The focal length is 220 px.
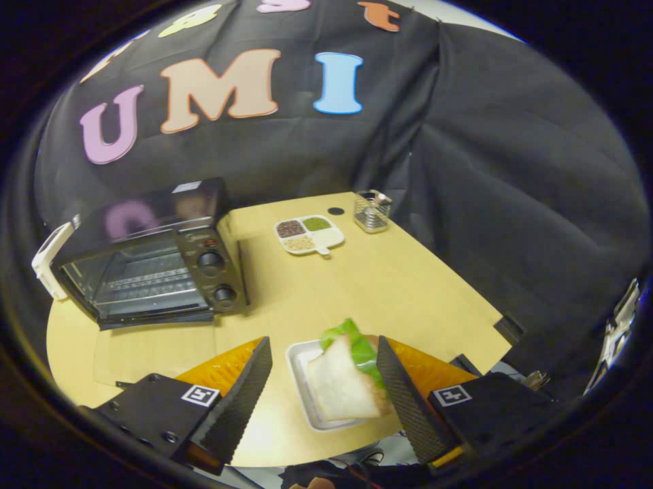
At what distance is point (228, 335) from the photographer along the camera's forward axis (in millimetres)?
301

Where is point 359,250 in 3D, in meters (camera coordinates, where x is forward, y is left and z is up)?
(0.521, -0.078, -0.017)

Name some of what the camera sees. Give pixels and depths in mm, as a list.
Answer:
- pale wood-grain tabletop (381, 285): 419 mm
- sandwich (343, 384): 160 mm
- white rectangular tray (302, 379): 236 mm

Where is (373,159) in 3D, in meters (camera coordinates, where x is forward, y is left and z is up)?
(0.782, -0.178, 0.376)

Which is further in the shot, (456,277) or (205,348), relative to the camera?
(456,277)

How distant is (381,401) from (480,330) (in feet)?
0.914

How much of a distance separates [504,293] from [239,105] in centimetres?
118.3

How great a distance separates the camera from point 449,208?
792 millimetres

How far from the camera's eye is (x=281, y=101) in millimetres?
538

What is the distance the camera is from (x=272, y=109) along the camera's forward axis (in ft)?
1.799

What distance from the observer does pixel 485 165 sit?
59.1 cm

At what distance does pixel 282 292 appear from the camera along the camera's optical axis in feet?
1.300

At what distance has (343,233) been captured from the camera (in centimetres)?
57.9

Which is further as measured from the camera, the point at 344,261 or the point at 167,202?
the point at 344,261

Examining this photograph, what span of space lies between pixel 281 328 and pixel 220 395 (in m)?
0.276

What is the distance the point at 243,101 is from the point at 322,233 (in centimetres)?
52.1

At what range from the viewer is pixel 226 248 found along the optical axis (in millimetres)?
263

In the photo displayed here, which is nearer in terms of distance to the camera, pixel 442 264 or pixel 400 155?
pixel 442 264
